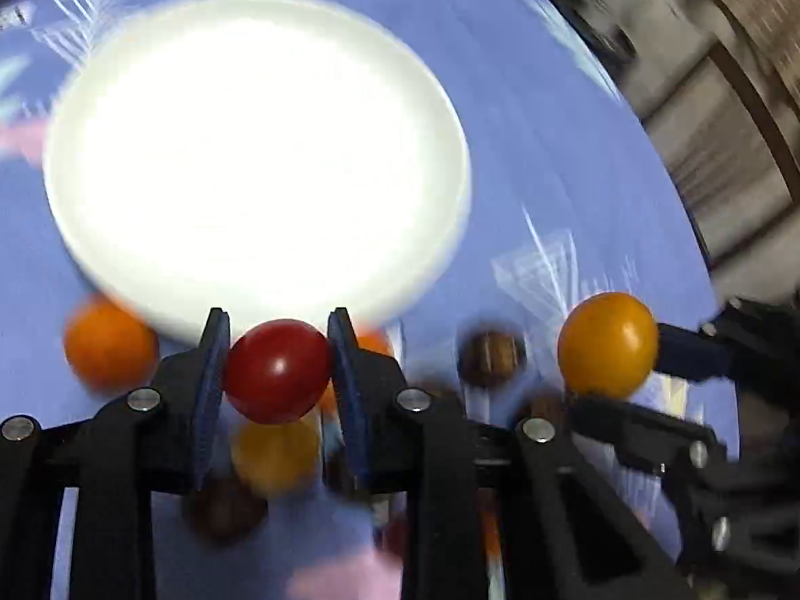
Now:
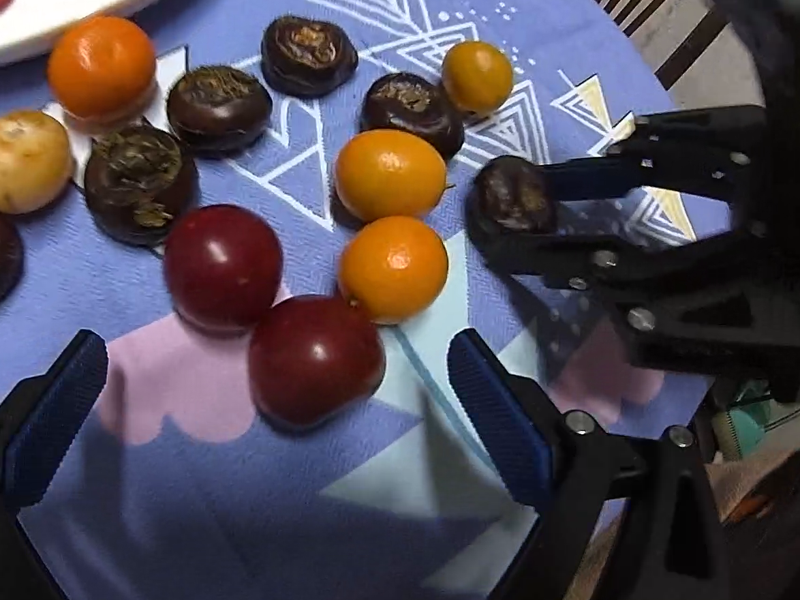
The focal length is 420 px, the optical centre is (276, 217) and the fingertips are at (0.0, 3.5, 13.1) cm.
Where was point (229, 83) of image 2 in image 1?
[442, 393]
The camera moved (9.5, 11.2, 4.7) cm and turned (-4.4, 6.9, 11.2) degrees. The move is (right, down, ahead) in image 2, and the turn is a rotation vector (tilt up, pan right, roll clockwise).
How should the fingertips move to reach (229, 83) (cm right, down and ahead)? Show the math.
Match in image 1: (442, 393)
Lens distortion: too large to triangulate
Estimated depth: about 15.2 cm
Right of the camera: about -1.8 cm
Down from the camera: about -5.1 cm
Offset = (right, down, depth) - fingertips = (-1.8, -5.1, 15.2) - (0.0, 3.5, 13.1) = (-1.8, -8.6, 2.1) cm
Between the fingers? no
